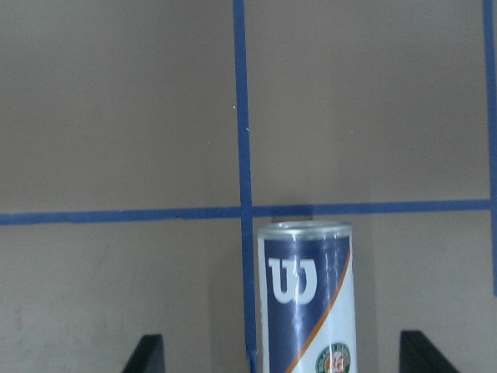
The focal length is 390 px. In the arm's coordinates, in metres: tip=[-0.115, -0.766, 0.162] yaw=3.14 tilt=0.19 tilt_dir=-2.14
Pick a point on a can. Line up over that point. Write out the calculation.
Can: at (304, 256)
Where the gripper would land: (245, 280)
Gap right in the picture ≈ 0.036 m
Gap up in the picture ≈ 0.026 m
Picture right, in the arm's axes = (cos(yaw), sin(yaw)) = (cos(3.14), sin(3.14)) = (-1.000, 0.002)
Picture up, in the arm's axes = (-sin(yaw), cos(yaw)) = (-0.002, -1.000)
Move = gap right × picture right + gap up × picture up = 0.036 × (-1.000, 0.002) + 0.026 × (-0.002, -1.000) = (-0.036, -0.026) m
Goal = tip + move = (-0.115, -0.766) + (-0.036, -0.026) = (-0.151, -0.792) m
Distance to move = √((-0.036)² + (-0.026)²) = 0.044 m
Lined up before moving (within 0.02 m)? 0.044 ≥ 0.02, so no
